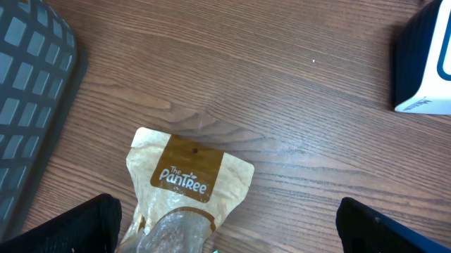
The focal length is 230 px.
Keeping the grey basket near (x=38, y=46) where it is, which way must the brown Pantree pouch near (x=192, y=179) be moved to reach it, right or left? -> Left.
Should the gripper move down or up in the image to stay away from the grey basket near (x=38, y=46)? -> Down.
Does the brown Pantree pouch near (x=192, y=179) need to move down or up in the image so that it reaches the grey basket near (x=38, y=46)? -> Up.
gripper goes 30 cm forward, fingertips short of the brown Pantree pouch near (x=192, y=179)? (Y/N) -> N.
